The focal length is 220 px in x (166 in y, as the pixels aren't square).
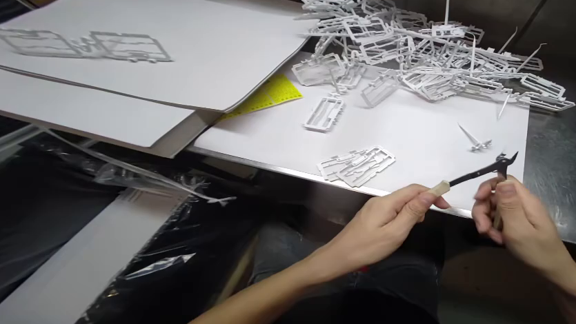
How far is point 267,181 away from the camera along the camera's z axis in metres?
1.277

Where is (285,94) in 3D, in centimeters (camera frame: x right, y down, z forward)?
(0.0, -15.7, 43.3)

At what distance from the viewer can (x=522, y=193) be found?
134 mm

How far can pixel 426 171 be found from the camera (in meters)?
0.272

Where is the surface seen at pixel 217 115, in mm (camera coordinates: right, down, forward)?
(-98, -97, 444)

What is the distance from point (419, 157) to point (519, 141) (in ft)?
0.582

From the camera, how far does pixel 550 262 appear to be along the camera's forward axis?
108 mm

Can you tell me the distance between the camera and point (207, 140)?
1.403 feet

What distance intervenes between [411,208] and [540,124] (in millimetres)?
345

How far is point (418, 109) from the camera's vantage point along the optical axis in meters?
0.331

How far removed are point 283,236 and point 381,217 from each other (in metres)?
0.448

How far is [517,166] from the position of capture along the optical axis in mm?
226

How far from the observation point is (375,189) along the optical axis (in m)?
0.290

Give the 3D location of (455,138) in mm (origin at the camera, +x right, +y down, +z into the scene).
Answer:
(249, -52, 280)

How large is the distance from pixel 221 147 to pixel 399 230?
31.5 cm

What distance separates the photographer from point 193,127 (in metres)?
0.428

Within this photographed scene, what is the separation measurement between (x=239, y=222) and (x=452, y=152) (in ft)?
1.551
